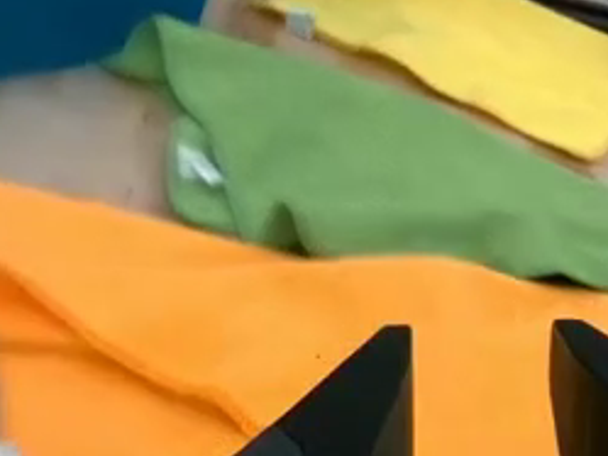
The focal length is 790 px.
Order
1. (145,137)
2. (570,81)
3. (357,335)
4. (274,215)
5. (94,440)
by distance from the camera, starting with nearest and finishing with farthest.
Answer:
(94,440) < (357,335) < (274,215) < (145,137) < (570,81)

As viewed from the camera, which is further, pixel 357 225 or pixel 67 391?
pixel 357 225

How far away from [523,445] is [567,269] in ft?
0.43

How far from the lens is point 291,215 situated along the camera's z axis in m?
0.36

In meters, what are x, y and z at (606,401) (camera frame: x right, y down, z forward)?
(0.032, 0.018, 0.079)

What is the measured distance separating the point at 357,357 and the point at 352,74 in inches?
17.53

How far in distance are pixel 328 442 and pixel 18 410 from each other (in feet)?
0.75

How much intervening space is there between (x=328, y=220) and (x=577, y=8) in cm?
54.1

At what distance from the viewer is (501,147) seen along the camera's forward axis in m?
0.49

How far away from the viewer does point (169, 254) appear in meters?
0.34

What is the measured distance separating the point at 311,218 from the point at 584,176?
22.4 centimetres

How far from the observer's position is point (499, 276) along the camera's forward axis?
0.35 meters

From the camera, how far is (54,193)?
0.38m

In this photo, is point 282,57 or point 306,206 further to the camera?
point 282,57

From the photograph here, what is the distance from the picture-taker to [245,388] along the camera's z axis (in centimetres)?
28.5

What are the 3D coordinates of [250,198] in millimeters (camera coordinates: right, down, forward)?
(-25, -14, 392)

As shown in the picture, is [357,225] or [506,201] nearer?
[357,225]

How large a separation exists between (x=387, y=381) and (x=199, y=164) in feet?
1.08

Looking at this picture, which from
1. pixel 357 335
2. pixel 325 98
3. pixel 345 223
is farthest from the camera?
pixel 325 98

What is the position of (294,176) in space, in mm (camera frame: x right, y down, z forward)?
(-4, -27, 417)

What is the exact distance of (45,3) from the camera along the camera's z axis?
44.1cm

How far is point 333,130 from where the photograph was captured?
1.518 ft

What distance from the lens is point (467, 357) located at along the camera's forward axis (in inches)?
12.38
